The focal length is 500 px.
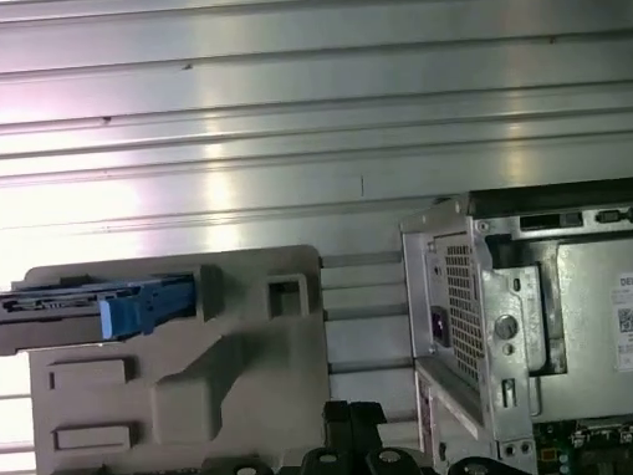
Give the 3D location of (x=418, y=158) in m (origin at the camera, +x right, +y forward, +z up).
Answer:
(0.078, 0.376, 0.060)

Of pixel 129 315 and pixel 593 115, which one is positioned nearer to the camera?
pixel 129 315

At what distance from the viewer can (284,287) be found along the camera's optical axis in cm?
34.2

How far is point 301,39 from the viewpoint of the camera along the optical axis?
37.9cm

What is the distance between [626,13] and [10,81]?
483 mm

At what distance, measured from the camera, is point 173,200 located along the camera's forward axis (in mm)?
374

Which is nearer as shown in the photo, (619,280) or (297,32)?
(619,280)

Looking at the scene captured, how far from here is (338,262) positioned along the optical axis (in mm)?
372

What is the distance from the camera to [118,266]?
1.207 feet

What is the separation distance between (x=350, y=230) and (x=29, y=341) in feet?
0.738

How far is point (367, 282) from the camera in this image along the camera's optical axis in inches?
14.66

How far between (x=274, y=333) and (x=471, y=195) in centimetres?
20.7

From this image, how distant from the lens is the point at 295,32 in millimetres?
379

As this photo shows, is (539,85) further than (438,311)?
Yes

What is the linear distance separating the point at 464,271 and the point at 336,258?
0.123m

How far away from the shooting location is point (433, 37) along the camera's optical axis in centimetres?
37.9

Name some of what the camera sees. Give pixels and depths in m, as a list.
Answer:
- disk (61, 308): 0.216 m

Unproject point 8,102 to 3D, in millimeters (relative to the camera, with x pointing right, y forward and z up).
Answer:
(-238, 377, 104)
